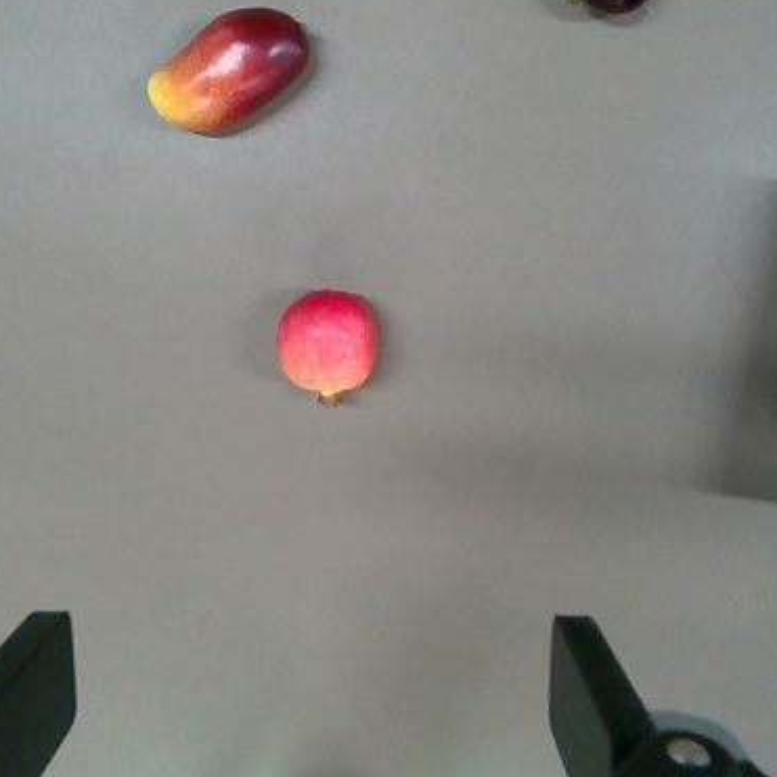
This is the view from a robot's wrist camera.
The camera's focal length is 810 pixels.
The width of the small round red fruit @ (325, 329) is 7.9 centimeters.
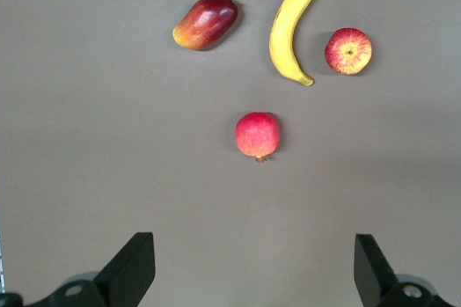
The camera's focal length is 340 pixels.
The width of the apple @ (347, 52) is 7.0 centimeters.
